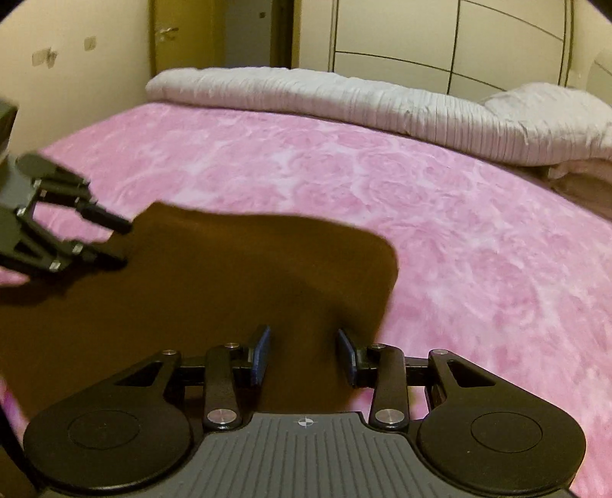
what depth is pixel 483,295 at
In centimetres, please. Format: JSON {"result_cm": 24.0}
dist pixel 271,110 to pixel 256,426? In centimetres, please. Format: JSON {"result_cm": 88.8}
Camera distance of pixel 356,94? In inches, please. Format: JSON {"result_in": 27.5}
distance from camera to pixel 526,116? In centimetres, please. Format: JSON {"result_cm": 56.8}
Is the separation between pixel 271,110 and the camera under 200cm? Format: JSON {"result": true}
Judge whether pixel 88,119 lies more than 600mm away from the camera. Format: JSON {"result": true}
